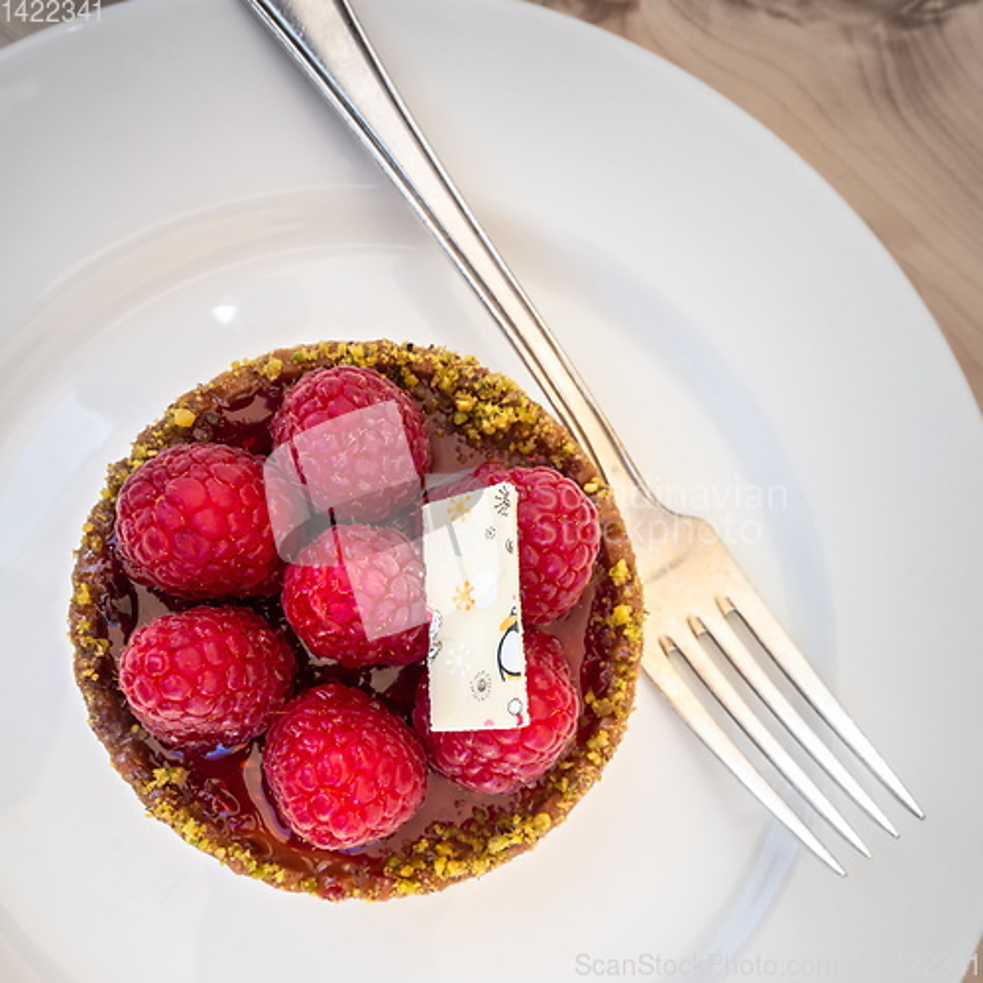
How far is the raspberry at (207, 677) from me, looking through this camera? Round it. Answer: Approximately 7 inches.
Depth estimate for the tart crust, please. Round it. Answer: Approximately 8 inches.
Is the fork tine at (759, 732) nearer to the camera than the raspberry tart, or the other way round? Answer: That would be the raspberry tart.
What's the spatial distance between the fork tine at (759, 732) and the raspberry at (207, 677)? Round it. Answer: Roughly 4 inches.
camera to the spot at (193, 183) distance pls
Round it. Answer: It's 9 inches away.
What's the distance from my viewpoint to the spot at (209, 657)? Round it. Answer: Looks like 7 inches.
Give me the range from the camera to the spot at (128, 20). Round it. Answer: The depth is 9 inches.
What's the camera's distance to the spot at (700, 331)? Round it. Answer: Somewhere near 10 inches.
